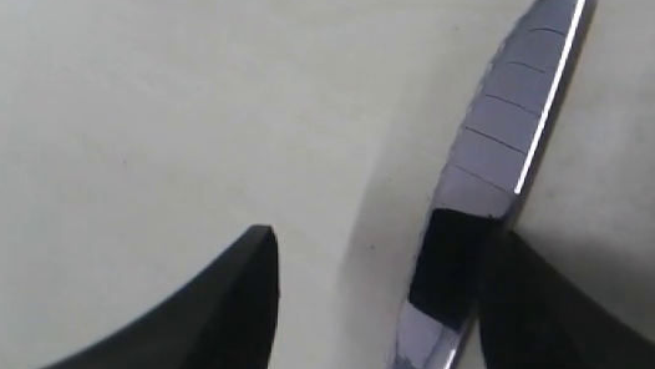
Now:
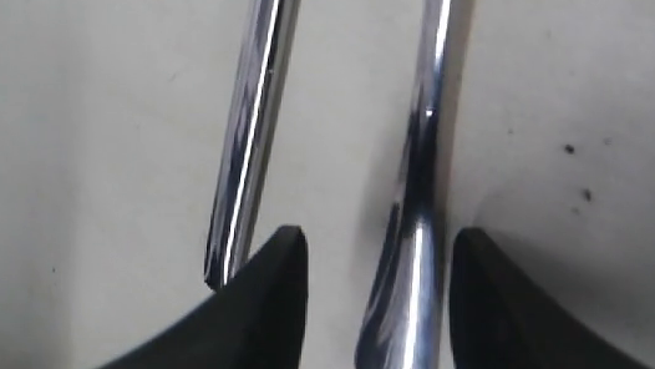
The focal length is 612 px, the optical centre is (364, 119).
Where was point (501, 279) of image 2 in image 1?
on the gripper
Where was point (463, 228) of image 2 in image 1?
moved
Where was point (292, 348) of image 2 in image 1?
on the gripper
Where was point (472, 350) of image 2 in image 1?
on the gripper
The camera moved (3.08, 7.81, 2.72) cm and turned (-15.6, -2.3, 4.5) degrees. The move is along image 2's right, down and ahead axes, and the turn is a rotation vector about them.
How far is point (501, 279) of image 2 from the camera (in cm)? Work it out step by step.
Match in image 1: it moves with the camera, so can't triangulate
Depth ≈ 9.4 cm
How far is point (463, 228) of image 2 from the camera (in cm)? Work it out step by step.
Match in image 1: it moved, so can't triangulate
Depth ≈ 11.4 cm
